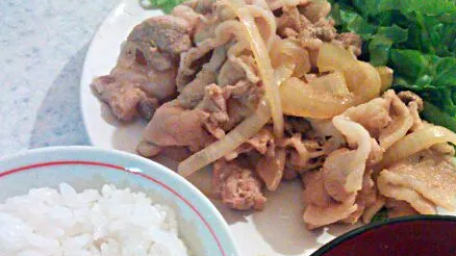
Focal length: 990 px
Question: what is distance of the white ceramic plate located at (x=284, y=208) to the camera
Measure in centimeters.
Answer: 42.9 centimeters.

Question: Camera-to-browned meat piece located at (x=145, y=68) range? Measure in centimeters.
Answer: 45.6 centimeters.

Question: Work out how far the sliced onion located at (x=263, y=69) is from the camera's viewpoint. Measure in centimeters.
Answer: 43.4 centimeters.

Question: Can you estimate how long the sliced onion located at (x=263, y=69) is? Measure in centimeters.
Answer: 6.0 centimeters.

